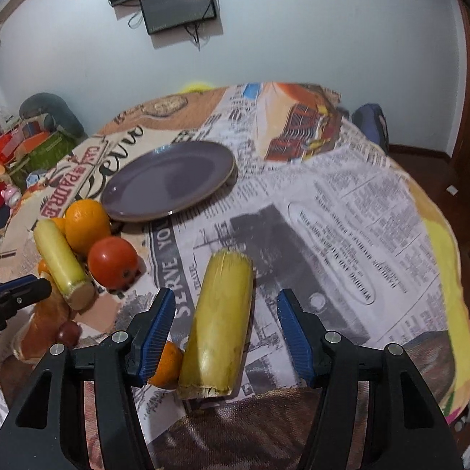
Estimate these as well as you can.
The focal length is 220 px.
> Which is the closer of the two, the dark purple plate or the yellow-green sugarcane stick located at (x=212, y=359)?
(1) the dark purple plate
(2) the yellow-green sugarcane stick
(2) the yellow-green sugarcane stick
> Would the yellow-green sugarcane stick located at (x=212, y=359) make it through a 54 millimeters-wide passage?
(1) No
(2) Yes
(2) Yes
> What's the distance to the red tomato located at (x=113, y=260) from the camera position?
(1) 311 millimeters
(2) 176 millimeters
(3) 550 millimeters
(2) 176 millimeters
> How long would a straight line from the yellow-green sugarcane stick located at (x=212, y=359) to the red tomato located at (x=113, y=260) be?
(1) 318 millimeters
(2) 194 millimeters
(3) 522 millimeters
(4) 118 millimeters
(4) 118 millimeters
